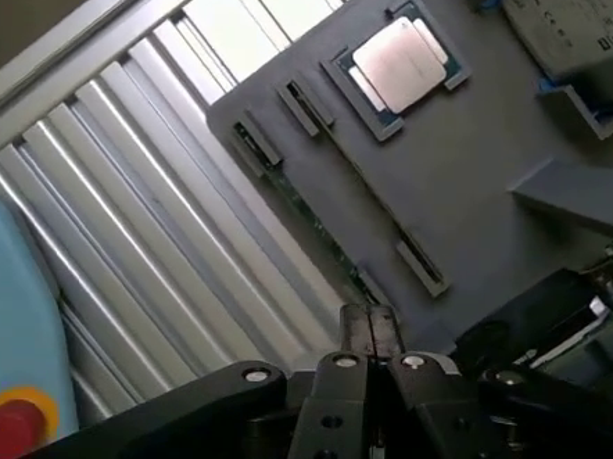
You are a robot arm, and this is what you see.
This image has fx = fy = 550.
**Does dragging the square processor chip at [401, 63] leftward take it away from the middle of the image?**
no

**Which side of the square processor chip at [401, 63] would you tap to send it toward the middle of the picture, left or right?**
right

